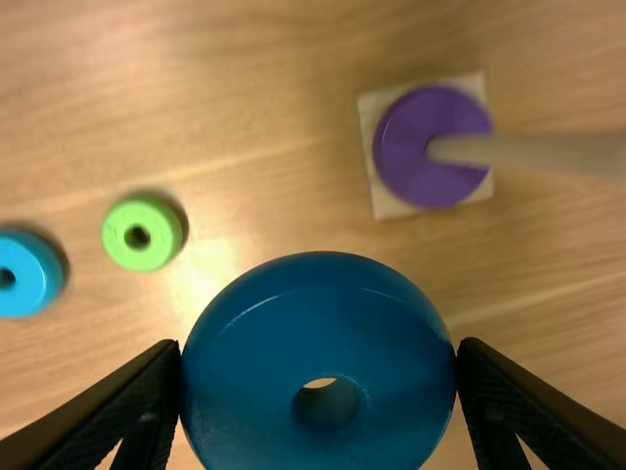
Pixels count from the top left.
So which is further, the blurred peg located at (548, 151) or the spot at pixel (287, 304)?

blurred peg located at (548, 151)

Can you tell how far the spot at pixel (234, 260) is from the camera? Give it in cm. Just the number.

28.3

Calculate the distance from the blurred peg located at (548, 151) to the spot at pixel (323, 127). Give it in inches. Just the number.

6.4

